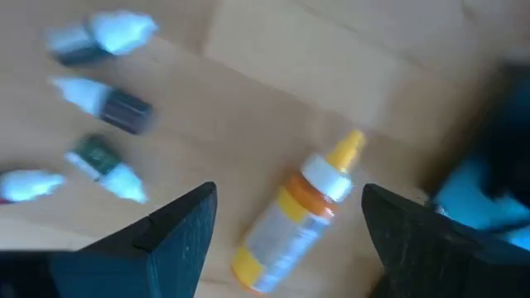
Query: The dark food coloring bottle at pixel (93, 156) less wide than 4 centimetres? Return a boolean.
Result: true
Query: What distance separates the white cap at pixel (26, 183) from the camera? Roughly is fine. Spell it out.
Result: fifteen centimetres
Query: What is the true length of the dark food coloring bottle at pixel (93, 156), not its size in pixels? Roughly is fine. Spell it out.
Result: five centimetres
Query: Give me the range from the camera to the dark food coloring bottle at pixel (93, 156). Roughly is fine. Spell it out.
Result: fifteen centimetres
